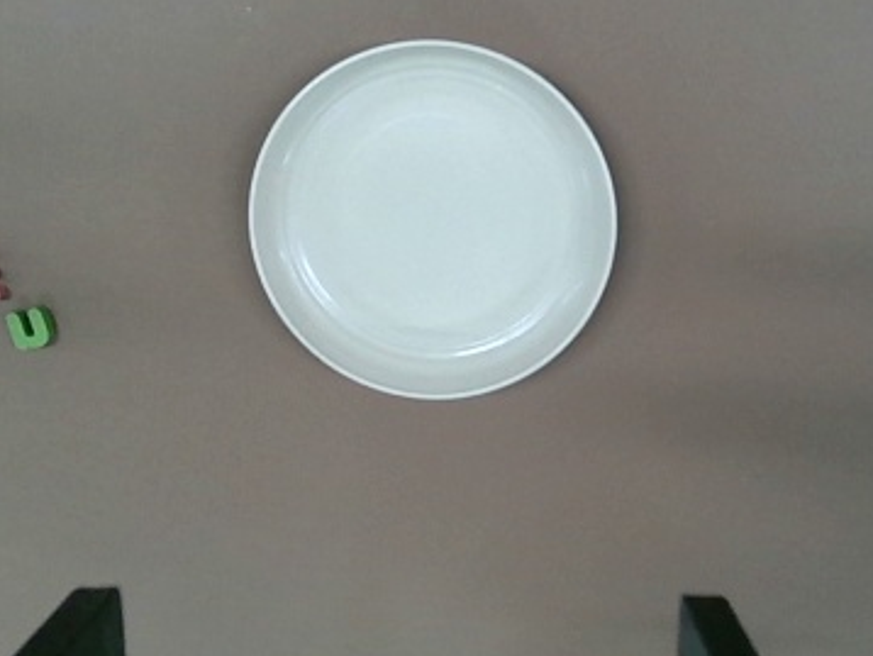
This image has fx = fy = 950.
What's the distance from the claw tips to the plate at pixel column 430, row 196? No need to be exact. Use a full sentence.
Distance from the claw tips to the plate is estimated at 376 millimetres.
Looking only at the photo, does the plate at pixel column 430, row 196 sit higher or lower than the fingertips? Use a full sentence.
The plate at pixel column 430, row 196 is higher in the photo.
